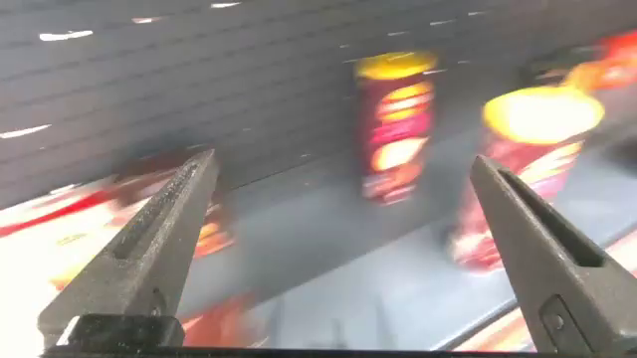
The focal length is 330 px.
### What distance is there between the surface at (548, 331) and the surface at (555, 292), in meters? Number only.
0.011

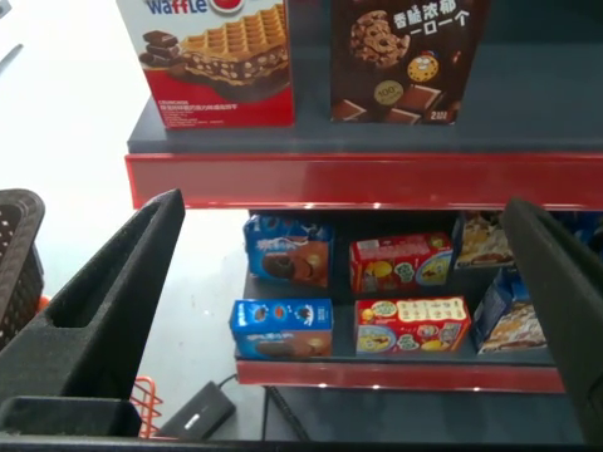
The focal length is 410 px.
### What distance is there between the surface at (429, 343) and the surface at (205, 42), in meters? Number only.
0.455

